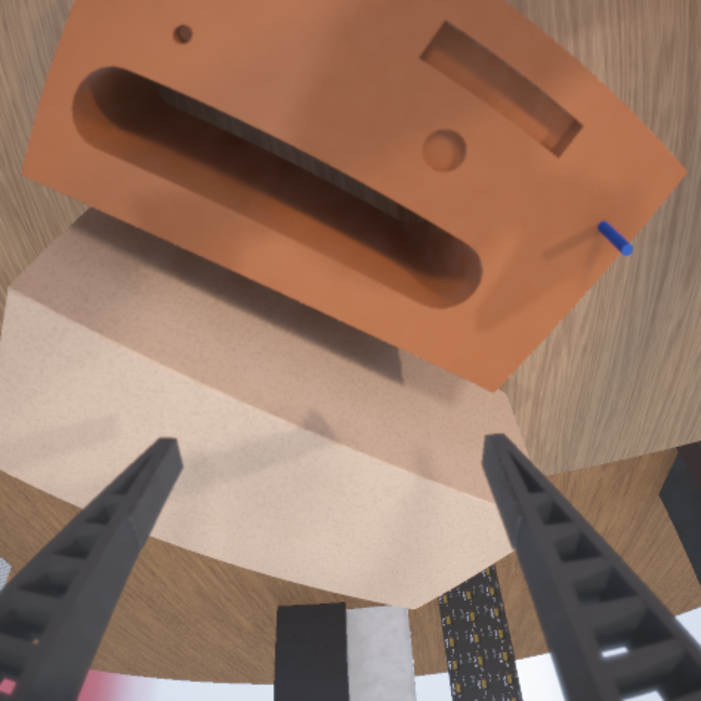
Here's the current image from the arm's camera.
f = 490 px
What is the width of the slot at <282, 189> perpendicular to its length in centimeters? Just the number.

2.7

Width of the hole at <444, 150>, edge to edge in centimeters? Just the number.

1.4

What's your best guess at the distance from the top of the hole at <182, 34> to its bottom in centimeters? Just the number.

0.5

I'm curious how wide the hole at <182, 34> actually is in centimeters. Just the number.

0.6

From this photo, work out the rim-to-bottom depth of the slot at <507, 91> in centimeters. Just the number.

0.8

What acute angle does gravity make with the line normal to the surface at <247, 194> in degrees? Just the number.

90

